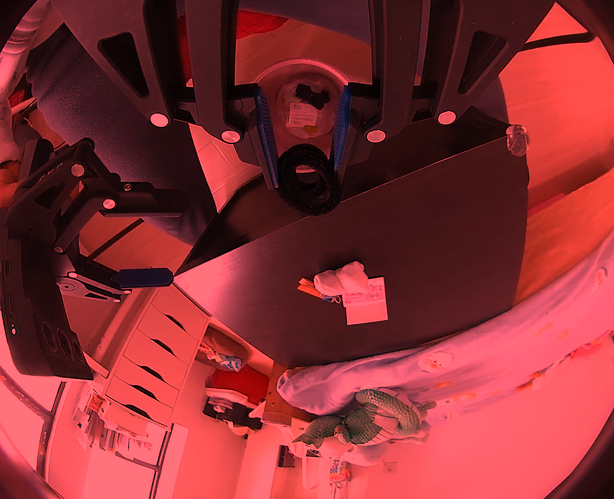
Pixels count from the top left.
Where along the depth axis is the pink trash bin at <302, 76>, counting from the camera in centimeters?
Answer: 45.2 centimeters
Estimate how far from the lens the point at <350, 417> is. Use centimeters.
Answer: 51.8 centimeters
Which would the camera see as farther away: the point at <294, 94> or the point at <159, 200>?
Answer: the point at <294, 94>
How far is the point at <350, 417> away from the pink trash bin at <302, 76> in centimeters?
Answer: 89.0 centimeters
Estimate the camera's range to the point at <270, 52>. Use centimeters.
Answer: 44.6 centimeters
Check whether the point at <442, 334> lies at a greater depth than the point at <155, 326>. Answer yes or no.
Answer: no
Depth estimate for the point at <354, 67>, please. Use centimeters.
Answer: 45.4 centimeters
